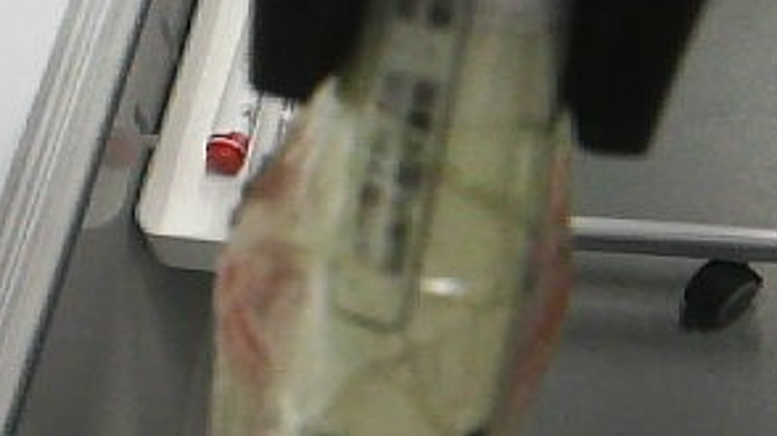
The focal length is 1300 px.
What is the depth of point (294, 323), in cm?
8.9
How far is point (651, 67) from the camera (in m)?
0.083
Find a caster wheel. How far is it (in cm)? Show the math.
Position in the image: (720, 291)
Edge pixels: (685, 328), (746, 266)
Apparent size = sqrt((746 - 685)**2 + (328 - 266)**2) = 87 px
True size ~ 7.8 cm
Distance from the camera = focal length * true size / apparent size = 1300 * 7.8 / 87 = 116.6 cm
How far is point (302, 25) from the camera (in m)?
0.084
